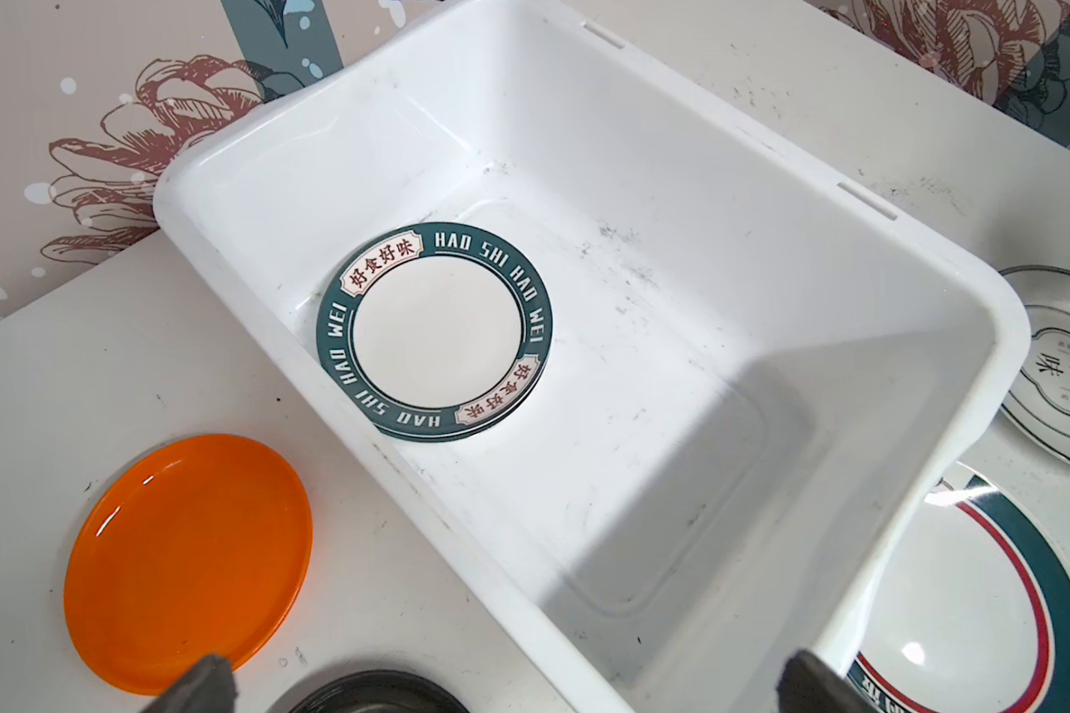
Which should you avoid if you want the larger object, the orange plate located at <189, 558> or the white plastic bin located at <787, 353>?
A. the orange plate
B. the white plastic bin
A
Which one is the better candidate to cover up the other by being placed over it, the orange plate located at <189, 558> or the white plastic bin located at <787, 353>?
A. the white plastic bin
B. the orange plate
A
